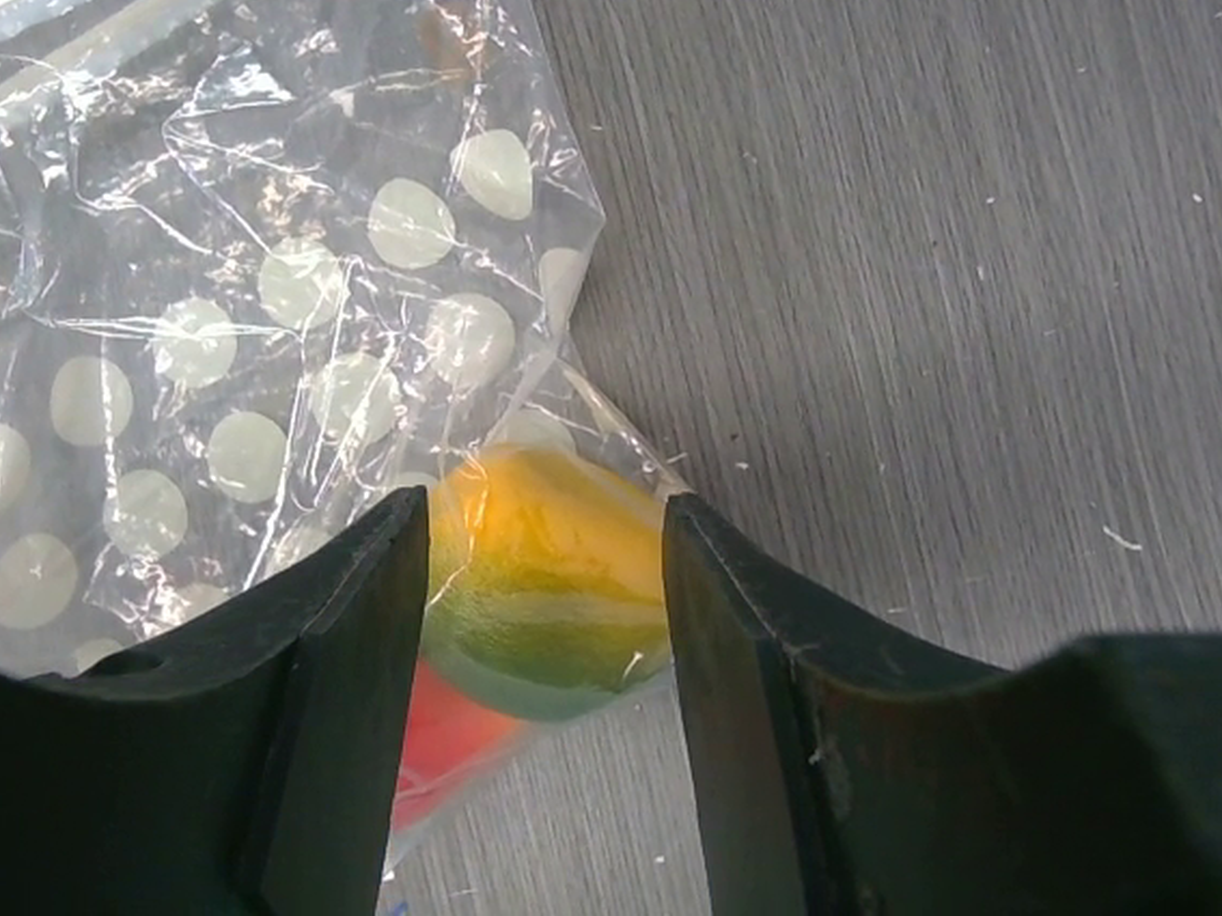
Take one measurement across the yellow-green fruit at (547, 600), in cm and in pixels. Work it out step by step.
Real span ≈ 6.4 cm
Edges: (541, 719), (556, 450)
Apparent span = √((556 − 541)² + (719 − 450)²) = 269 px
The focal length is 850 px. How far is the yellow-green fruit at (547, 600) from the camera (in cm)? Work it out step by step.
Depth = focal length × real span ÷ apparent span = 850 × 6.4 ÷ 269 = 20.2 cm
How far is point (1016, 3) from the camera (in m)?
0.253
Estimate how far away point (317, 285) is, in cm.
27.1
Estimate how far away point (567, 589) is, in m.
0.189
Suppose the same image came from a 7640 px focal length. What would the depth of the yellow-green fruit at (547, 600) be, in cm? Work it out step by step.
Depth = focal length × real span ÷ apparent span = 7640 × 6.4 ÷ 269 = 181.8 cm
